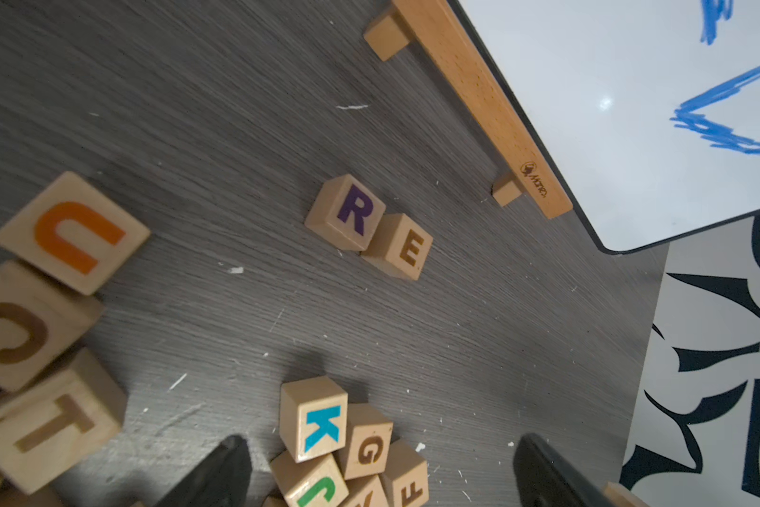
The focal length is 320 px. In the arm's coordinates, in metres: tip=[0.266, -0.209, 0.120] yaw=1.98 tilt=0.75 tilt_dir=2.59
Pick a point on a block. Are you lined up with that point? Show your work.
Block: pixel (72, 234)
Where the gripper would land if lowered straight down: (263, 360)
Error right in the image ≈ -0.072 m
Error up in the image ≈ 0.064 m
Image right, in the arm's axes = (cos(yaw), sin(yaw)) = (cos(1.98), sin(1.98)) = (-0.398, 0.917)
Image up, in the arm's axes = (-sin(yaw), cos(yaw)) = (-0.917, -0.398)
Move = error right × image right + error up × image up = -0.072 × (-0.398, 0.917) + 0.064 × (-0.917, -0.398) = (-0.030, -0.091) m
Goal = tip + move = (0.266, -0.209) + (-0.030, -0.091) = (0.236, -0.300) m
Distance to move = √((-0.030)² + (-0.091)²) = 0.096 m
Lined up (within 0.02 m)? 0.096 ≥ 0.02, so no
